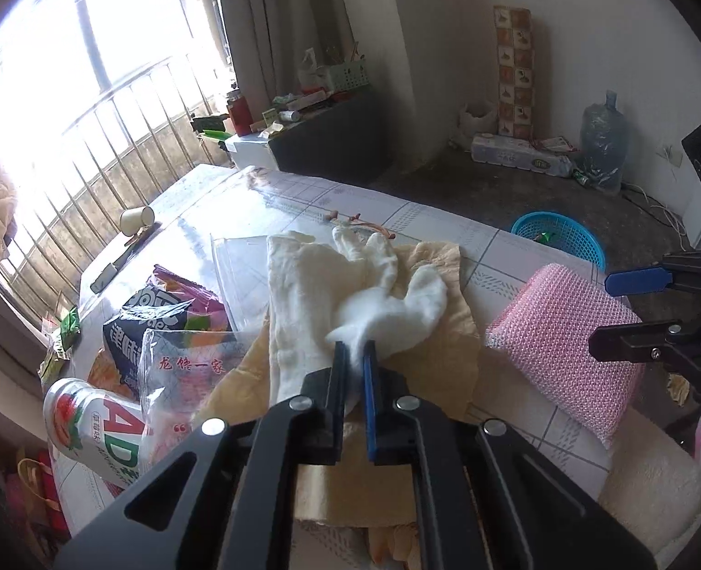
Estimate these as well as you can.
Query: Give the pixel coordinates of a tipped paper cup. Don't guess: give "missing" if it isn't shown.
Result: (x=137, y=218)
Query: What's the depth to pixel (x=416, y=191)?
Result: 44.3 in.
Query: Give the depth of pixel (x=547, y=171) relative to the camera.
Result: 40.0 in.
